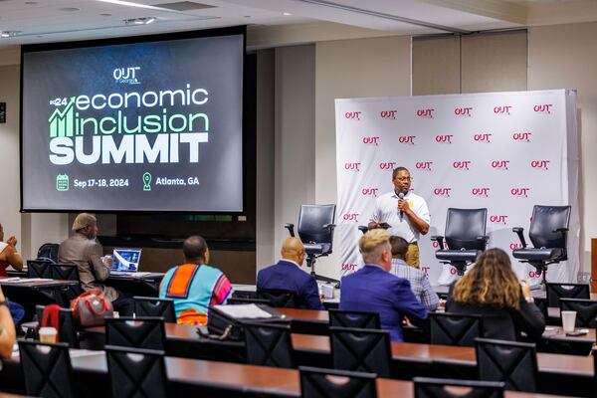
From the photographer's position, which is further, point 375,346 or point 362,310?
point 362,310

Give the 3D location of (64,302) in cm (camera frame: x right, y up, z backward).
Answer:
(-218, -97, -1018)

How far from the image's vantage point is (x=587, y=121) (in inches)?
462

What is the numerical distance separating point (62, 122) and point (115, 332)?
9.71 meters

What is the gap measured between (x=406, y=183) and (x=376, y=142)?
2.07 m

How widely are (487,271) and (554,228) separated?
5.44 m

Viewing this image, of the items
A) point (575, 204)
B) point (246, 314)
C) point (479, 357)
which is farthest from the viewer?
point (575, 204)

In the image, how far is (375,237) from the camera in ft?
21.9

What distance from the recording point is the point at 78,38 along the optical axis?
14875mm

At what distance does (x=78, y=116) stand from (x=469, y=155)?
231 inches

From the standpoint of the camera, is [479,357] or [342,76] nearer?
[479,357]

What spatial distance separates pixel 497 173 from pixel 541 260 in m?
1.22

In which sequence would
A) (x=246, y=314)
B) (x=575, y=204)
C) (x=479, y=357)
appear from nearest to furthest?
(x=479, y=357) < (x=246, y=314) < (x=575, y=204)

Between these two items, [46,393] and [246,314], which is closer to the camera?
[46,393]

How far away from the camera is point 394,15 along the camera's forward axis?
447 inches

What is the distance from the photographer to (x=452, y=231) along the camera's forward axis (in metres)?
11.8

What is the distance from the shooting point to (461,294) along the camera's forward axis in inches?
243

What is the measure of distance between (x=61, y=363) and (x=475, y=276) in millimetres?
2364

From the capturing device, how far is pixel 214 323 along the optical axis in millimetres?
6148

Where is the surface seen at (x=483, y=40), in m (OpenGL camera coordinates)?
(2.07, 1.78, -12.24)

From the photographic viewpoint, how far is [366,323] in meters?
6.19

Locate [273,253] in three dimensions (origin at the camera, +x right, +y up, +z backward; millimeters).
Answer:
(-335, -715, -14422)

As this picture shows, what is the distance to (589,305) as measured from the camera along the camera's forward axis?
7031 millimetres
